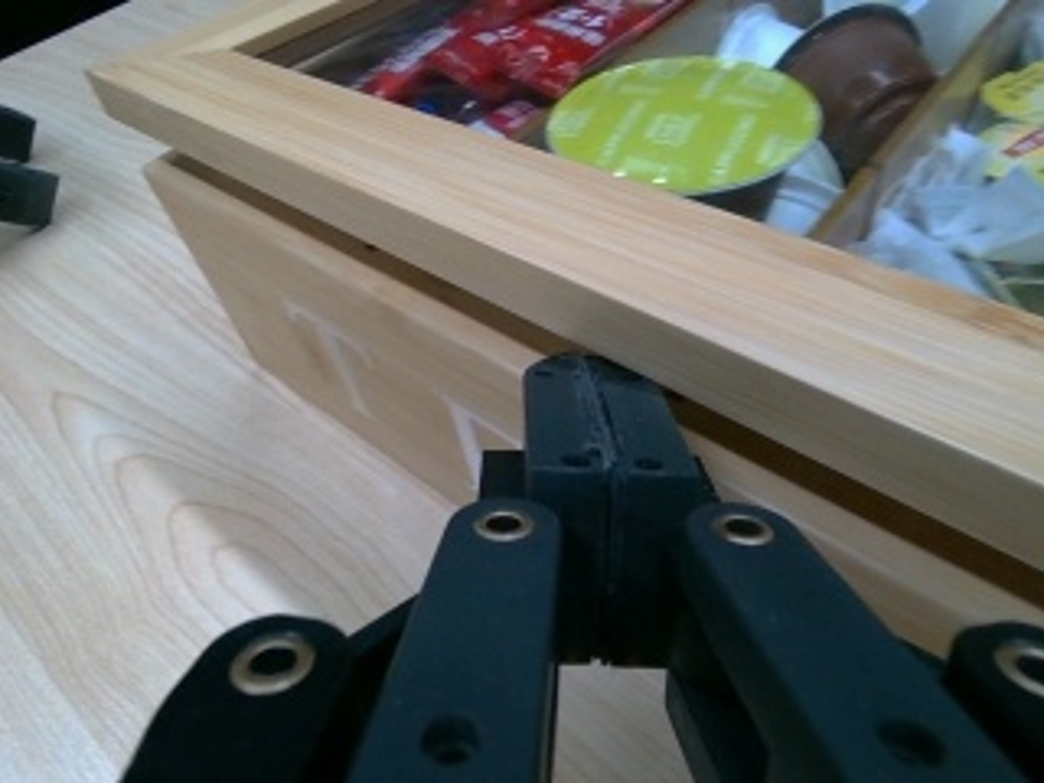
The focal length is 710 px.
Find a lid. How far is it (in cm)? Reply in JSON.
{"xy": [690, 122], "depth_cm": 13.7}
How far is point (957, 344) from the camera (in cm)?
7.5
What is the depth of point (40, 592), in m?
0.187
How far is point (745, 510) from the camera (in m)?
0.074
